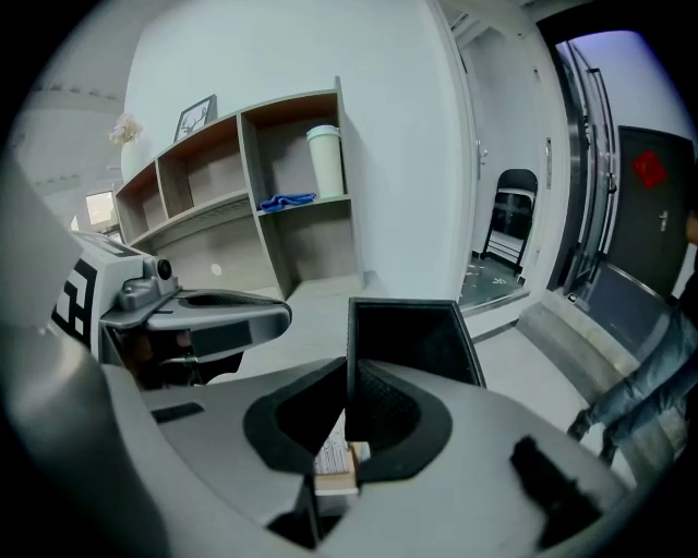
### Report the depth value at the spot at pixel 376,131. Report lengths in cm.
It's about 41.1 centimetres away.

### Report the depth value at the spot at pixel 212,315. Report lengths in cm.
It's about 8.2 centimetres away.

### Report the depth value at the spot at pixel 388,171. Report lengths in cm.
It's about 47.5 centimetres away.

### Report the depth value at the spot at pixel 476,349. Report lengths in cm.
It's about 96.8 centimetres away.

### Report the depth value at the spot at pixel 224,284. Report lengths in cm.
It's about 57.3 centimetres away.

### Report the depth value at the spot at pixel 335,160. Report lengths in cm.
It's about 36.9 centimetres away.

